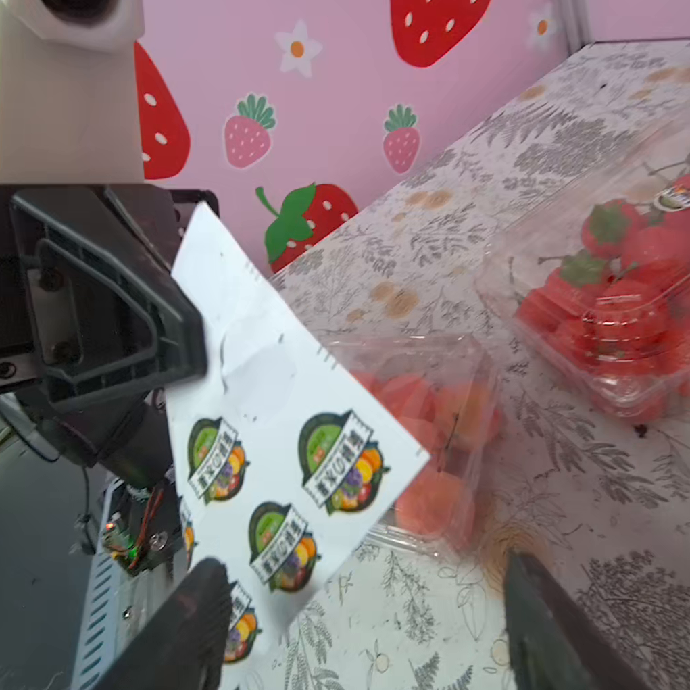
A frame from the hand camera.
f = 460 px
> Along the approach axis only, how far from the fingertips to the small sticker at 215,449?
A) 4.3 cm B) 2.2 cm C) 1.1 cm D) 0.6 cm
B
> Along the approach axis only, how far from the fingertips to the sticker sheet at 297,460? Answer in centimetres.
1.1 cm
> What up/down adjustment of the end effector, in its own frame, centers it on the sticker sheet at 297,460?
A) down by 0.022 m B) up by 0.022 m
B
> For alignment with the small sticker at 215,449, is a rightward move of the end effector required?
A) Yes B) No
B
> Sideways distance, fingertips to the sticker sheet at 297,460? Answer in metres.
left by 0.014 m
